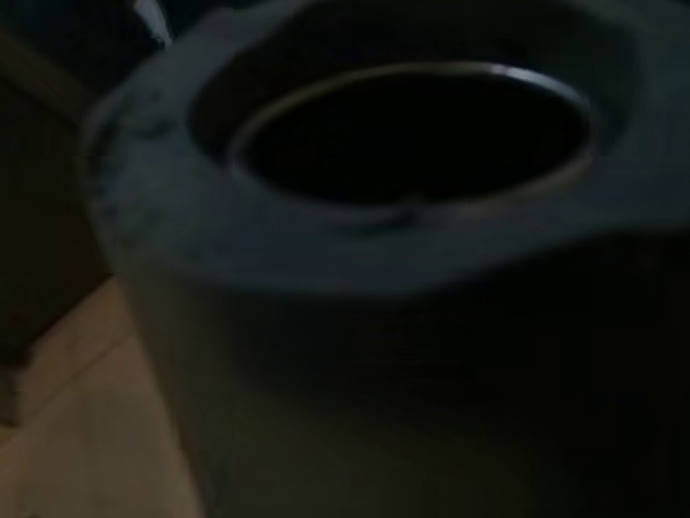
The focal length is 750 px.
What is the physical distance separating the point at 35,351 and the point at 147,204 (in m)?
1.12

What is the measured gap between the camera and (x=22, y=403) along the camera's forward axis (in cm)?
106.4

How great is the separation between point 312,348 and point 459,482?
18 millimetres

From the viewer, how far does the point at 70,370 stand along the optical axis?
103.3 centimetres

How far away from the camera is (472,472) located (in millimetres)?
63

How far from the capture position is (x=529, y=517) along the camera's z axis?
6.6cm

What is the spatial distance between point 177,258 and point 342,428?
0.02 metres

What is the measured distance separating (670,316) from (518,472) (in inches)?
0.70

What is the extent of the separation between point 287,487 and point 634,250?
0.120 feet

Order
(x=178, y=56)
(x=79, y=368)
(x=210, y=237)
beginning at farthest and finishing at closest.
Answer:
(x=79, y=368) → (x=178, y=56) → (x=210, y=237)

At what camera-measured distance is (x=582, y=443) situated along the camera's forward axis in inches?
2.48

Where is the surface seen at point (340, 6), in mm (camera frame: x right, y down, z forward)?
(0, -29, 85)

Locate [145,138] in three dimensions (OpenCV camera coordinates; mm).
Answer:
(-19, -12, 73)

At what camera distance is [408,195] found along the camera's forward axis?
0.09 meters

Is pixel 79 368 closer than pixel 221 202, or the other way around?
pixel 221 202

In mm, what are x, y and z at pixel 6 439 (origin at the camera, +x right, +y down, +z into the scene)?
(-467, 250, 1053)

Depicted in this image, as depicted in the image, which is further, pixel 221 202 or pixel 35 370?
pixel 35 370

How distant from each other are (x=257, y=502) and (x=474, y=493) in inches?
0.83

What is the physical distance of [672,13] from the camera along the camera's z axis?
7.6cm

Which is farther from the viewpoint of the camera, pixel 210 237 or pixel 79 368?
pixel 79 368

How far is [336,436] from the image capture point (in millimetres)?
62

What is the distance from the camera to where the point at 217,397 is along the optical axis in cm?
6.6

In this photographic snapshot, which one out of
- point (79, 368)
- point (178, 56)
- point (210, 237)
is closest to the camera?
point (210, 237)
